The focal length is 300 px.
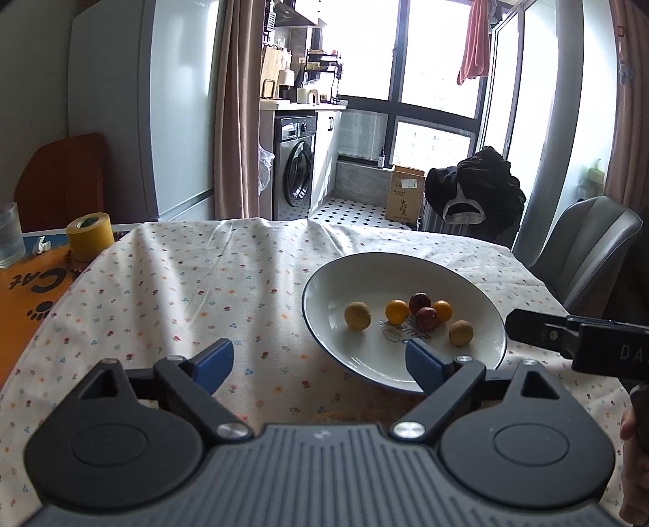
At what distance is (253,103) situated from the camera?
1.095 metres

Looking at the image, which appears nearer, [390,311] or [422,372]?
[422,372]

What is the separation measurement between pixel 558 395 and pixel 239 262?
378 mm

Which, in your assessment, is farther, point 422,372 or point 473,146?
point 473,146

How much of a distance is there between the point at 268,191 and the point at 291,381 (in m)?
1.508

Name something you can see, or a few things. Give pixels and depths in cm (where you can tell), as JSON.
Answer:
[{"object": "grey chair", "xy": [587, 243]}, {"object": "yellow tape roll", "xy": [88, 235], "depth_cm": 34.8}, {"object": "white plate", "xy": [365, 279], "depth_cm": 34.3}]

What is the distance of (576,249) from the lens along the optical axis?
857mm

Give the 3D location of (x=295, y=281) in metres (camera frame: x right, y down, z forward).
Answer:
(-0.030, 0.014, 0.361)

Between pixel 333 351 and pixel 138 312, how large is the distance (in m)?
0.218

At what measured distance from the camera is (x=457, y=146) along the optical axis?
7.923 feet

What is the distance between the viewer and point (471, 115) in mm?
2195

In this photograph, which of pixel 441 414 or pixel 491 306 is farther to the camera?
pixel 491 306

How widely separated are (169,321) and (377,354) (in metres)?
0.202

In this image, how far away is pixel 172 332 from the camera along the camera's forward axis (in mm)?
255

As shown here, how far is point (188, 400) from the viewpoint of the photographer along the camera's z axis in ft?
0.224

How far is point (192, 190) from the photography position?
1015 mm

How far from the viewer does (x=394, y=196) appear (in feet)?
7.924

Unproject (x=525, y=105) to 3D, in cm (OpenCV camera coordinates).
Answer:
(122.0, -98.0, 127.5)
